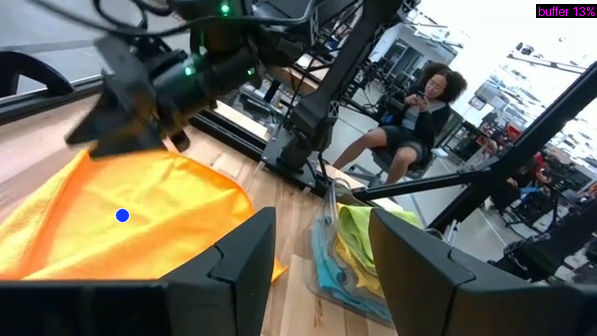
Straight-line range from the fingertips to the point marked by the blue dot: 323 mm.
